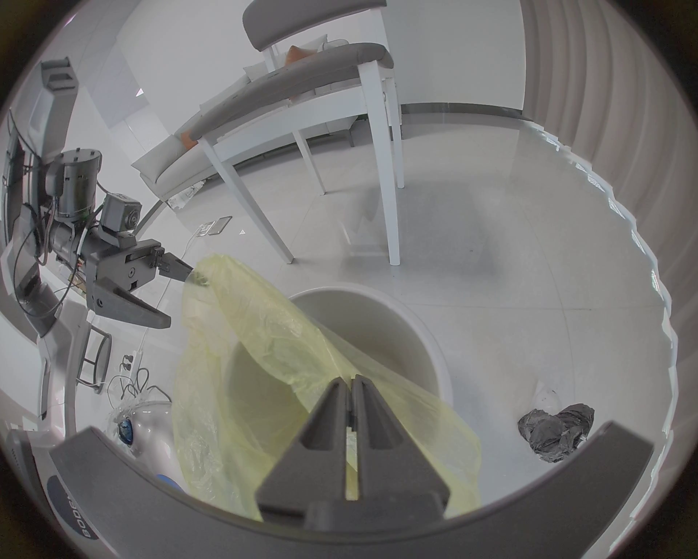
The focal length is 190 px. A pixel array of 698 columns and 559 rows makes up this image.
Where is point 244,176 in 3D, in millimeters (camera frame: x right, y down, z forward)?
(-885, -882, 1349)

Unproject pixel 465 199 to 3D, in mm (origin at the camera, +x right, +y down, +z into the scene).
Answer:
(403, -277, 554)

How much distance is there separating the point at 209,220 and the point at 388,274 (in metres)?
1.219

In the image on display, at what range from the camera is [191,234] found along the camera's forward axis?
3.364ft

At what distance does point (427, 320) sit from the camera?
15.29 inches

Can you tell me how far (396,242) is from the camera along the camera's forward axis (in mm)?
413

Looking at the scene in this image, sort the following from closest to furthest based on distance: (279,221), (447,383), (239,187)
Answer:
(447,383) < (239,187) < (279,221)

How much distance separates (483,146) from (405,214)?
756 millimetres

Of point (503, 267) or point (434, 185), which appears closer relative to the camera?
point (503, 267)

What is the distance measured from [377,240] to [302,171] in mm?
798

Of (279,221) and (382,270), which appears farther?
(279,221)

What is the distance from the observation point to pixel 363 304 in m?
0.201

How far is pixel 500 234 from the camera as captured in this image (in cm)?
44.8

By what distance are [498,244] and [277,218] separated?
826mm

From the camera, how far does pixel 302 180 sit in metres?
0.930

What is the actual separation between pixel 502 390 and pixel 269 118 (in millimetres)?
640

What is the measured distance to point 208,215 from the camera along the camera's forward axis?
43.37 inches

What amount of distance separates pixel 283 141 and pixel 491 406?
1589 mm

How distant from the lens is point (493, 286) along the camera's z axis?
38.1 centimetres

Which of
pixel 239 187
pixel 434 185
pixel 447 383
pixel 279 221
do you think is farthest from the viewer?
pixel 279 221

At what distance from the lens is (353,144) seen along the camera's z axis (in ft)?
3.407

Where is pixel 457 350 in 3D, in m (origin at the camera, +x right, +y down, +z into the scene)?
(0.222, 0.142, 0.338)

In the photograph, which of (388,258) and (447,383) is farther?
(388,258)
